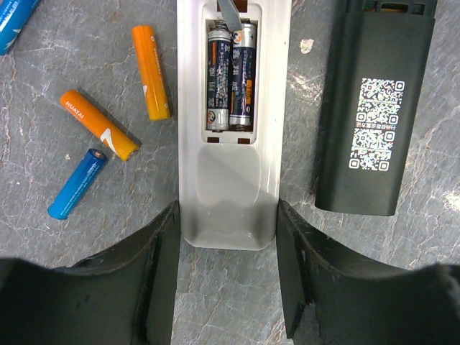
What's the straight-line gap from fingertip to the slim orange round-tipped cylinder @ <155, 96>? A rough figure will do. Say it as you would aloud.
Three inches.

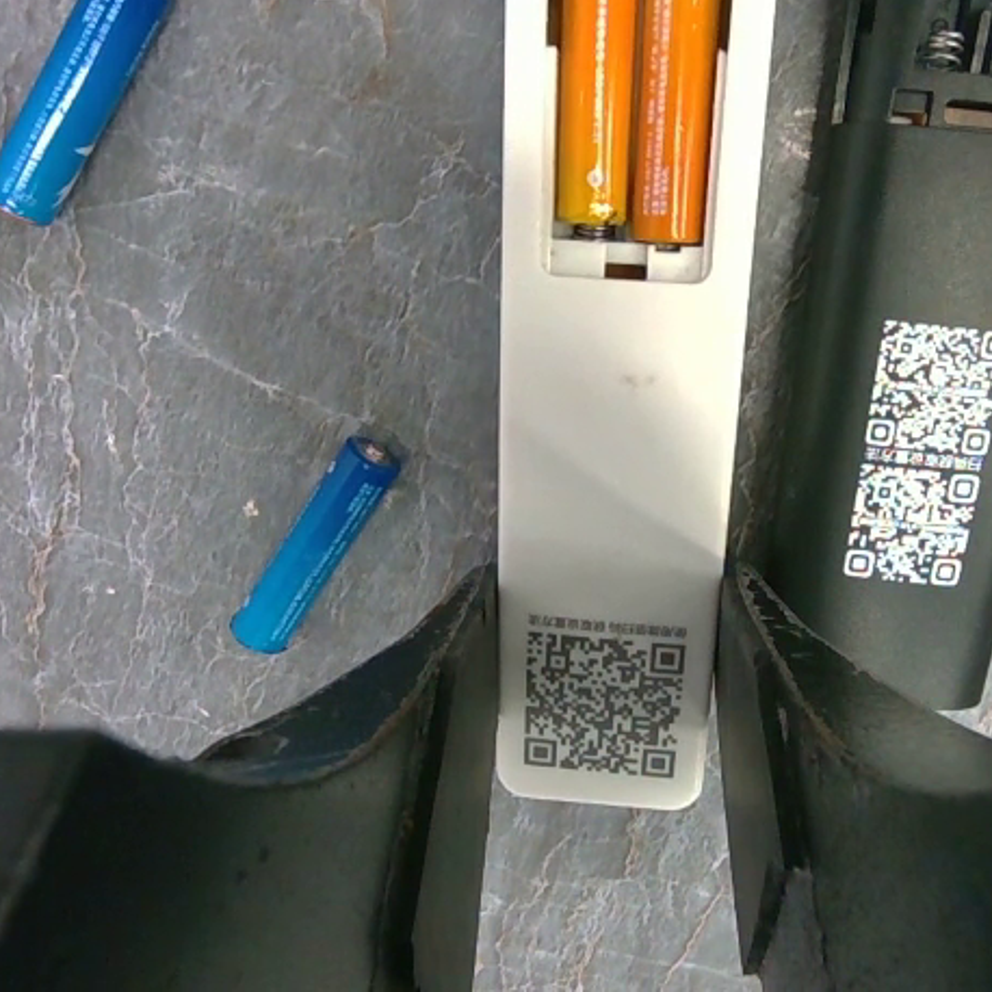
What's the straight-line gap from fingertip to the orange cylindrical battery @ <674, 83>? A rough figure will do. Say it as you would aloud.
Three inches.

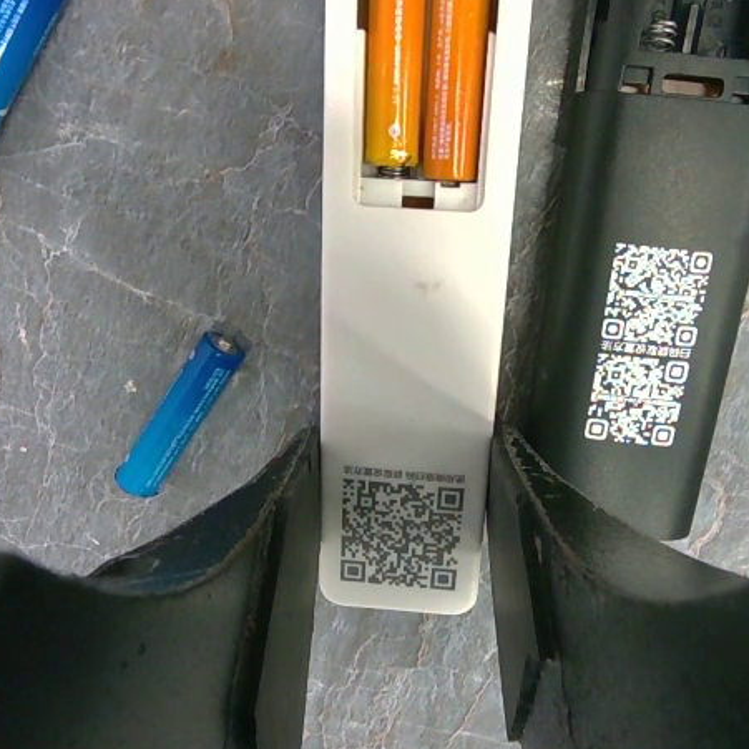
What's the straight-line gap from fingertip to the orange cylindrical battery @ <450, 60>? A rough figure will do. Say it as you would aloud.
Three inches.

